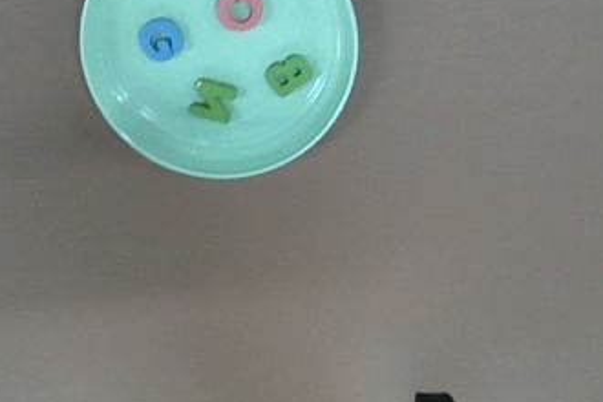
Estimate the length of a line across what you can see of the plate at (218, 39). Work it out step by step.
Physical size ≈ 19.7 cm
Opposite edges: (81, 42), (357, 42)
Size in pixels = 357 - 81 = 276 px
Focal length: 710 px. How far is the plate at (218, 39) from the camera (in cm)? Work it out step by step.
Depth = focal length * physical size / size in pixels = 710 * 19.7 / 276 = 50.7 cm
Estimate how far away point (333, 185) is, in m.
0.567
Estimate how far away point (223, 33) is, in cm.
52.0
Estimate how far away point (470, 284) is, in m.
0.595
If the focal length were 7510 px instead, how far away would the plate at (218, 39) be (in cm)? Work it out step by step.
Depth = focal length * physical size / size in pixels = 7510 * 19.7 / 276 = 536.0 cm
